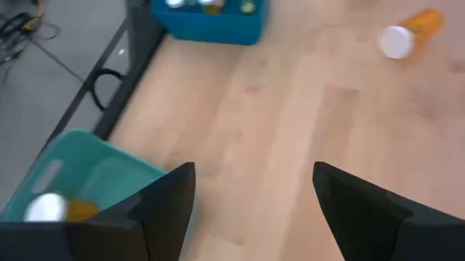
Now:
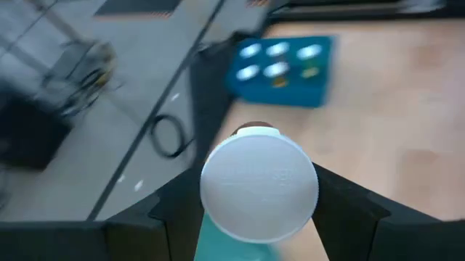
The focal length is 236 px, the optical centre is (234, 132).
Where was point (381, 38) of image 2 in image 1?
out of view
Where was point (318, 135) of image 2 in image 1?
[250, 73]
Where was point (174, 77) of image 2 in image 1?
[121, 30]
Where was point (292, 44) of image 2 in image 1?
out of view
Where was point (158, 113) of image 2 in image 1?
[102, 67]
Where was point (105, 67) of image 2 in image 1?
[33, 11]
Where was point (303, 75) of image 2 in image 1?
[242, 8]
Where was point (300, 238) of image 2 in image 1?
[222, 175]
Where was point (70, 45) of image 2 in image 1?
out of view
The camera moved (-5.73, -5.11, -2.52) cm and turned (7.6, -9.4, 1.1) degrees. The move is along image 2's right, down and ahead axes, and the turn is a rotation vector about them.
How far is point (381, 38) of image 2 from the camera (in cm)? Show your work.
Same point in image 1: out of view, so can't triangulate
Depth by eye: about 45.7 cm
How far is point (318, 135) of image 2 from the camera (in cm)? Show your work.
Same point in image 1: (250, 73)
Lens distortion: small
Corrected for the turn = (250, 73) rotated by (-7.6, 9.4, -1.1) degrees = (288, 104)
Disparity in y = 104 - 135 = -31 px
Pixels from centre = 104 - 132 = -28 px
Depth = (focal length * move down - pixels from centre * move ahead) / disparity = (236 * (-5.11) - (-28) * (-2.52)) / (-31) = (-1205.96 - 70.56) / (-31) = -1276.52 / (-31) = 41.2 cm
